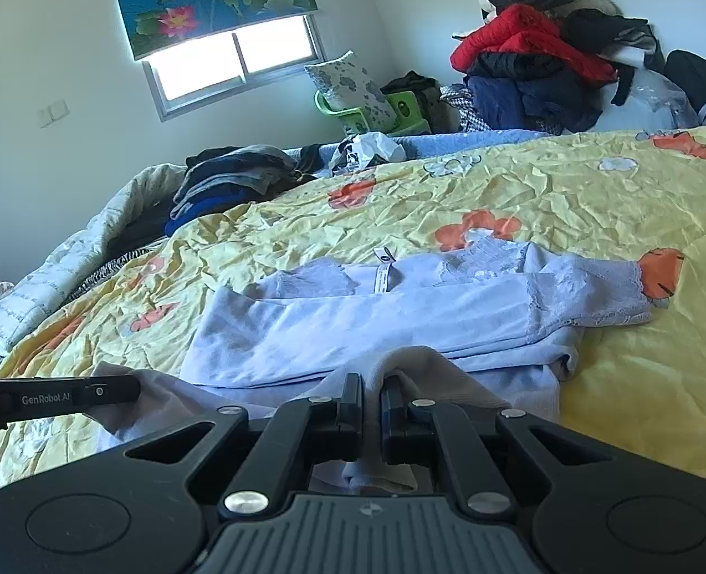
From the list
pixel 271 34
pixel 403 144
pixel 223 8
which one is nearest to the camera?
pixel 403 144

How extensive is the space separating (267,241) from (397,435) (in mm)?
552

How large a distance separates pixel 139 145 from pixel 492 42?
1.78 m

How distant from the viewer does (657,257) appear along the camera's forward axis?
11.00 inches

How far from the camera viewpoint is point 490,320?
0.29 m

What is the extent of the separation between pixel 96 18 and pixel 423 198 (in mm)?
2200

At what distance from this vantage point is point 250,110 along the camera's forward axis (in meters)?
2.20

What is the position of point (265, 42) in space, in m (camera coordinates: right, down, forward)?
(-0.549, -1.483, 2.169)

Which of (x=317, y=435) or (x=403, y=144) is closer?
(x=317, y=435)

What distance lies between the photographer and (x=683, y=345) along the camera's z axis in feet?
0.67

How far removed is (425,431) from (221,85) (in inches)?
96.63

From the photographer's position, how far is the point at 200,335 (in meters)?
0.38

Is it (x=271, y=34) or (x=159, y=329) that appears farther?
(x=271, y=34)

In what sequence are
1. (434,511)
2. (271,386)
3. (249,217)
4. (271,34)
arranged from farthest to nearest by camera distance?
(271,34), (249,217), (271,386), (434,511)

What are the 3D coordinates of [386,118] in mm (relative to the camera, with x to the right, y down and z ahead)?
(187, -962, 2229)

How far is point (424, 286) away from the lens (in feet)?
1.21

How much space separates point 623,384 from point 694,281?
131mm

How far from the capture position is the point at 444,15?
2109mm

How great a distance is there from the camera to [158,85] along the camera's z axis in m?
1.87

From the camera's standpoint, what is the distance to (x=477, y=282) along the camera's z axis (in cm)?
34.4

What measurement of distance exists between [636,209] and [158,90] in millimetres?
2256

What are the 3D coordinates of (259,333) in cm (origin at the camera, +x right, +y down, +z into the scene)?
(-8.9, 4.3, 38.4)

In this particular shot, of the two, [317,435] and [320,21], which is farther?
[320,21]
